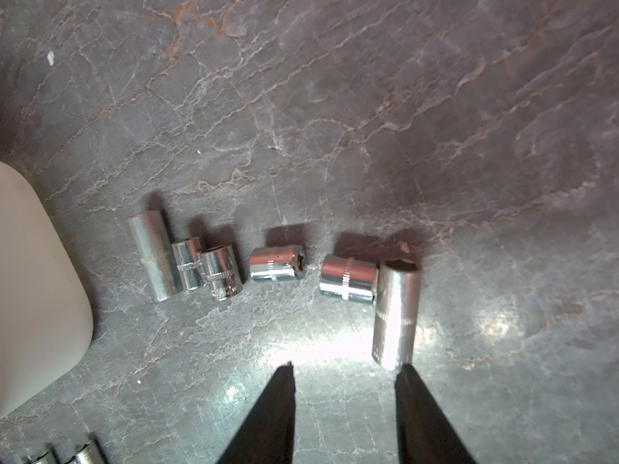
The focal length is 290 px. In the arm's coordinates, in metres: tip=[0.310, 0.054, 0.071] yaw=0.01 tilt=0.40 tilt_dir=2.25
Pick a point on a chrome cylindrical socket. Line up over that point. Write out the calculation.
Chrome cylindrical socket: at (400, 275)
Going straight down, the gripper lands at: (369, 313)
Offset right in the picture ≈ 0.014 m
Offset up in the picture ≈ 0.022 m
Picture right, in the arm's axes = (cos(yaw), sin(yaw)) = (cos(0.01), sin(0.01)) = (1.000, 0.010)
Picture up, in the arm's axes = (-sin(yaw), cos(yaw)) = (-0.010, 1.000)
Move = offset right × picture right + offset up × picture up = 0.014 × (1.000, 0.010) + 0.022 × (-0.010, 1.000) = (0.014, 0.022) m
New position = tip + move = (0.310, 0.054) + (0.014, 0.022) = (0.324, 0.076) m
Distance to move = √(0.014² + 0.022²) = 0.026 m
Lined up before the move (within 0.02 m)? 0.026 ≥ 0.02, so no
